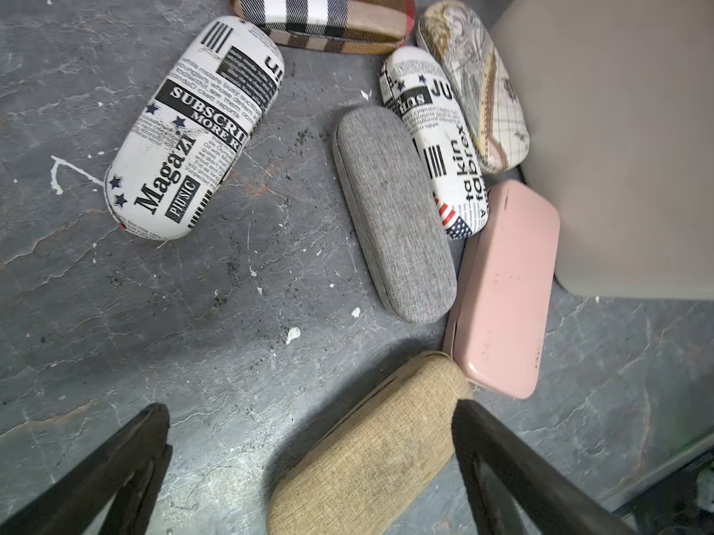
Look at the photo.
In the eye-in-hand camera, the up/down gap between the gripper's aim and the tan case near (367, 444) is 96 mm down.
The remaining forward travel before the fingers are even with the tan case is 55 mm.
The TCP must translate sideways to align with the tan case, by 34 mm right.
